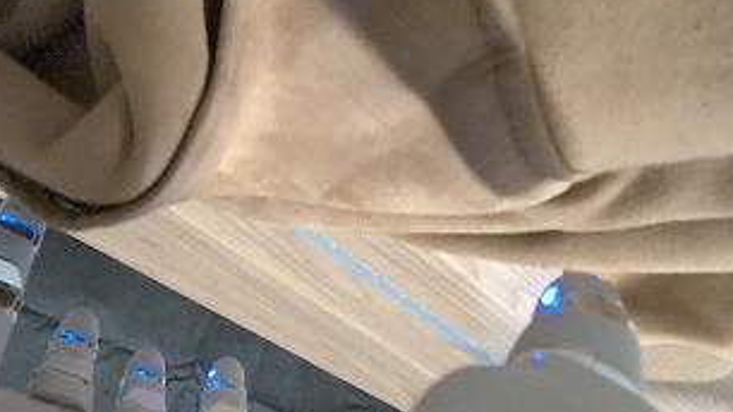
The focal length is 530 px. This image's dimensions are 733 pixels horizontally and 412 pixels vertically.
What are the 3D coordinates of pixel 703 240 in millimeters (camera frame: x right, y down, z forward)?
(111, 14, 214)

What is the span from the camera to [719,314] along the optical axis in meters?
0.323

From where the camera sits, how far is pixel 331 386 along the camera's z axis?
0.913m

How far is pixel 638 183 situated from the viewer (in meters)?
0.195

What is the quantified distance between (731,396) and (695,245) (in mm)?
428

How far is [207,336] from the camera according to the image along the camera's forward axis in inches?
28.50

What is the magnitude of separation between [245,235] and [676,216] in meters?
0.326

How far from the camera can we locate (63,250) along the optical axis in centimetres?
58.9

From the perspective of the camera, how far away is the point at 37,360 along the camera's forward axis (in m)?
0.552

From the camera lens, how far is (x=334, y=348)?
0.675 m

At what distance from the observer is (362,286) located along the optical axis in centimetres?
50.2

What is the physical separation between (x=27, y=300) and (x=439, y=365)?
500 mm

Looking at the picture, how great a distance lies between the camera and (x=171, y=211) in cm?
43.8

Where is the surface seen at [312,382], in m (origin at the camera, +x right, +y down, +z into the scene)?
(-0.092, 0.277, 0.878)

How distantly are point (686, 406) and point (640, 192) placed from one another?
505 mm

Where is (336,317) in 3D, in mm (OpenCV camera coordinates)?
(-35, 114, 584)

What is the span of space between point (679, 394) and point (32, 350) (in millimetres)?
690
